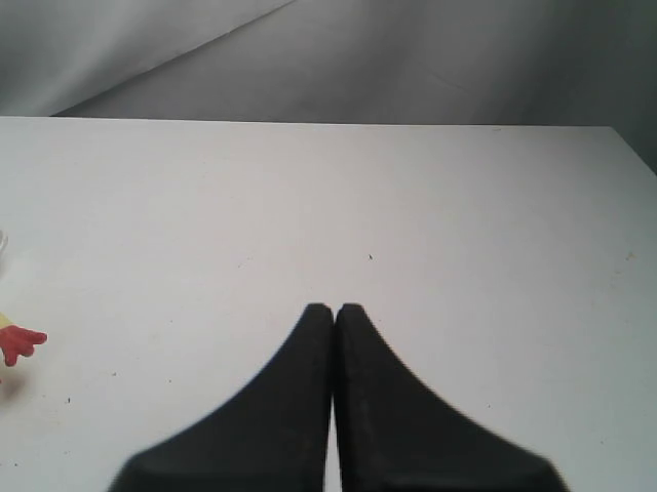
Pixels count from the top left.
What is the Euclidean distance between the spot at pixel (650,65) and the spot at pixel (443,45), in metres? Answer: 0.330 metres
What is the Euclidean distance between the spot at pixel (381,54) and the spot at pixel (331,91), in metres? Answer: 0.106 metres
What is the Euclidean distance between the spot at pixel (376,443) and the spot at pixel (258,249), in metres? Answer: 0.398 metres
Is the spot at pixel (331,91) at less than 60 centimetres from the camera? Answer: nope
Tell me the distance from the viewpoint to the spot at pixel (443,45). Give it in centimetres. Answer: 82.7 centimetres
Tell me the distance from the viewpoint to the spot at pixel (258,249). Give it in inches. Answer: 17.8 inches
